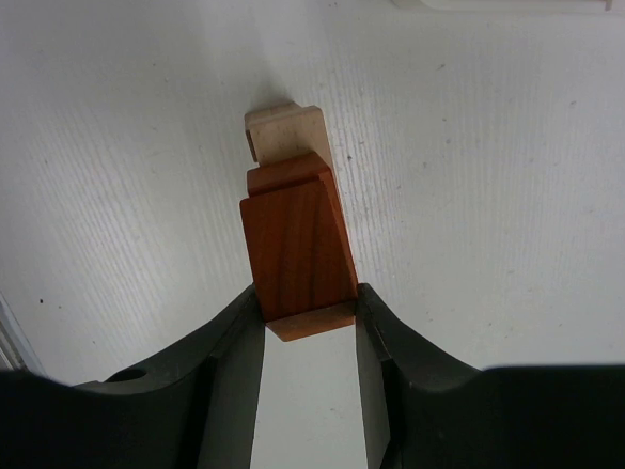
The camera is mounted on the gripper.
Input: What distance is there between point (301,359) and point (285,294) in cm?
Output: 17.9 cm
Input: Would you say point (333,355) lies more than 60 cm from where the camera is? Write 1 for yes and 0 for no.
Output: 0
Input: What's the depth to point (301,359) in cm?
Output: 30.1 cm
